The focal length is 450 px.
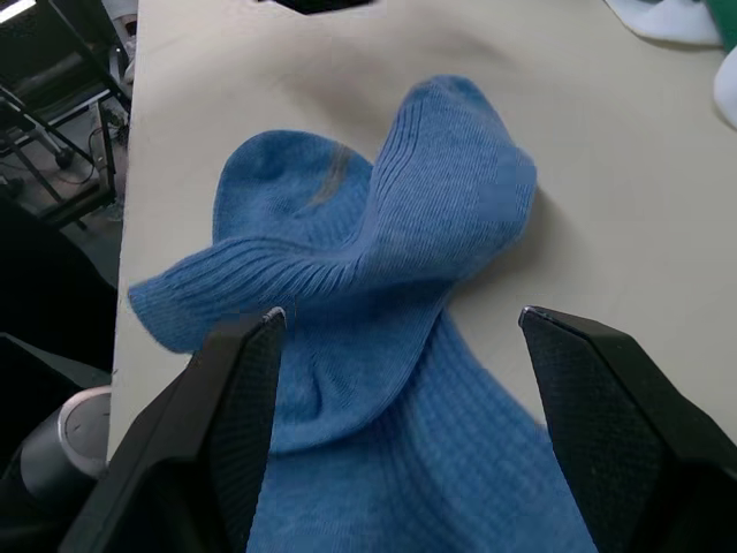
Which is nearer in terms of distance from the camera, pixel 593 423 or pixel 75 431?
pixel 593 423

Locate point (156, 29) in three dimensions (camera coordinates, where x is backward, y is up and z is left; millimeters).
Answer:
(-435, 241, 209)

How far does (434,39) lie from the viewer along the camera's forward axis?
10.05 inches

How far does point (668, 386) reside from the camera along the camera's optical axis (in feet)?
0.22

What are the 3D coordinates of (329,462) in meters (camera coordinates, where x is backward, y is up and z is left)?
(-0.129, -0.054, 0.011)

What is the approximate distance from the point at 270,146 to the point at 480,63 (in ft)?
0.38

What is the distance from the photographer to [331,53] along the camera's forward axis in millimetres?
289

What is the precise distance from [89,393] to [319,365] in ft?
0.91

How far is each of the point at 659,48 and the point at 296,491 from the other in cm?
22.4

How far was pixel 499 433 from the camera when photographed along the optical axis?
118 mm

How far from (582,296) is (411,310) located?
0.173 ft

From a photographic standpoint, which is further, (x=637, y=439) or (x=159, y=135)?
(x=159, y=135)

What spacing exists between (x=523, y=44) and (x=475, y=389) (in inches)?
7.23

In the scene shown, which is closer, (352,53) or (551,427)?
(551,427)

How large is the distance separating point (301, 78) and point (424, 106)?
134 mm

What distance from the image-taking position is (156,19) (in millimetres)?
453

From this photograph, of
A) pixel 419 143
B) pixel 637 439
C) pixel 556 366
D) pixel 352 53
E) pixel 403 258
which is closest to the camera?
pixel 637 439

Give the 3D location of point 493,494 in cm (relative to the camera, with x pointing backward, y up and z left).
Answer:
(-11.0, -5.4, -3.1)

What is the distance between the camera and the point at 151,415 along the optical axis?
0.06m

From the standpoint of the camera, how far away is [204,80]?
0.34m

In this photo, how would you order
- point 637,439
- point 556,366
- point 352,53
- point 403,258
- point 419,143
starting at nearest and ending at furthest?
point 637,439, point 556,366, point 403,258, point 419,143, point 352,53

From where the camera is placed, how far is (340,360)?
0.474 feet

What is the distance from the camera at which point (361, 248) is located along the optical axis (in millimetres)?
144
